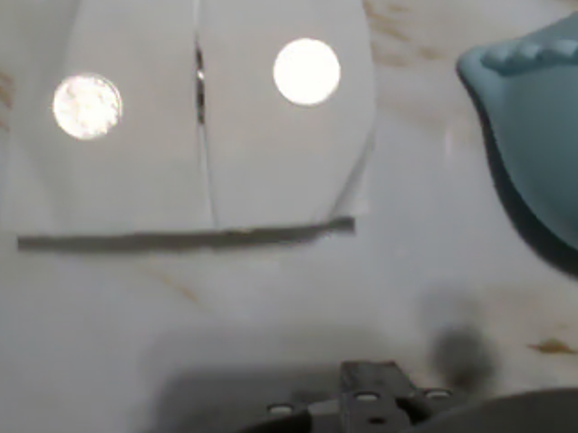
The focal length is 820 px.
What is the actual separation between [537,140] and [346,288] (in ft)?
0.33

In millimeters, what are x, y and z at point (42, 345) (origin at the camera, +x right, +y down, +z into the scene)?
(-105, 55, 346)

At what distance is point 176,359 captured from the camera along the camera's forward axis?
0.35 meters

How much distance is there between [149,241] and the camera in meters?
0.35

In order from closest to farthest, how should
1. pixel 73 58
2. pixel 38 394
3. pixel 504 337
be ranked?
pixel 73 58, pixel 38 394, pixel 504 337

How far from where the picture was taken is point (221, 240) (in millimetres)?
356

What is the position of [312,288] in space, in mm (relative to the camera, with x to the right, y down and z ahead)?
(10, 32, 360)

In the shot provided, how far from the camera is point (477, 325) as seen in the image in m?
0.37

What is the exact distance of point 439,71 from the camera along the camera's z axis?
0.37 m

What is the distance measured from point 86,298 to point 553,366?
207mm

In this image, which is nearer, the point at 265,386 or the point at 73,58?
the point at 73,58

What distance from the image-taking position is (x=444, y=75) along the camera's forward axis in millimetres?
370

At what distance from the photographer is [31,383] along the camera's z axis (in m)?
0.35

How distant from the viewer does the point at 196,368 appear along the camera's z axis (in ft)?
1.16

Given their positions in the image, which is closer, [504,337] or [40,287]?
[40,287]

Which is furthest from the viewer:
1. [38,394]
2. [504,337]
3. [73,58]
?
[504,337]

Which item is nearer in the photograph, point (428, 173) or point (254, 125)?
point (254, 125)

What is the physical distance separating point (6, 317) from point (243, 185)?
123 millimetres

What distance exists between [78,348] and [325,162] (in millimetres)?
134

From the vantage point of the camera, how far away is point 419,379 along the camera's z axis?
14.37 inches

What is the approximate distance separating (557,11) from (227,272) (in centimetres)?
18.9

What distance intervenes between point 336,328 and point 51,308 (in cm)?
12.3

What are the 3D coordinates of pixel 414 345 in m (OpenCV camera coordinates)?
(0.054, 0.056, 0.365)
